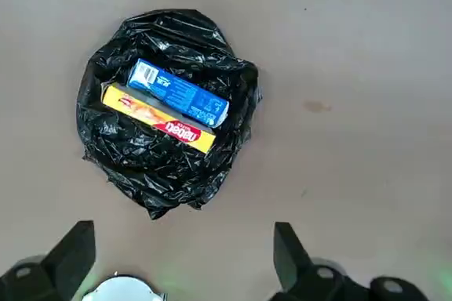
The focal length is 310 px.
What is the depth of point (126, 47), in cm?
52.1
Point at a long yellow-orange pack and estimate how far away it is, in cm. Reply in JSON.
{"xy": [158, 118], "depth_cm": 50.8}
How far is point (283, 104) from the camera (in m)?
0.63
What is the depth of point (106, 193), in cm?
64.5
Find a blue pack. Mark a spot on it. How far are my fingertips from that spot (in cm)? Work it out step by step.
Where the fingertips would meet: at (186, 226), depth ≈ 15.6 cm
Blue pack: at (177, 94), depth ≈ 53.3 cm
Ahead = object depth − fingertip depth = 53.3 − 15.6 = 37.7 cm
Right of the fingertips ≈ -3.5 cm
Down from the fingertips ≈ -11.0 cm
Distance = √(ahead² + right² + down²) = √(37.7² + (-3.5)² + (-11.0)²) = 39.4 cm
